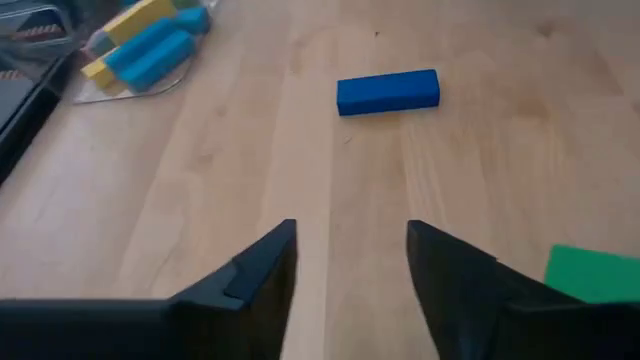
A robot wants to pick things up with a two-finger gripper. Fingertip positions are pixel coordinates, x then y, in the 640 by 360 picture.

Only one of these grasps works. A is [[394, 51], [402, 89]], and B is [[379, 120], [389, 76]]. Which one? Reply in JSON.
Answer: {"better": "B", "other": "finger_hits_object"}

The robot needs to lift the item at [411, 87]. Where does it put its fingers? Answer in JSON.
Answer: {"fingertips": [[328, 106], [446, 85]]}

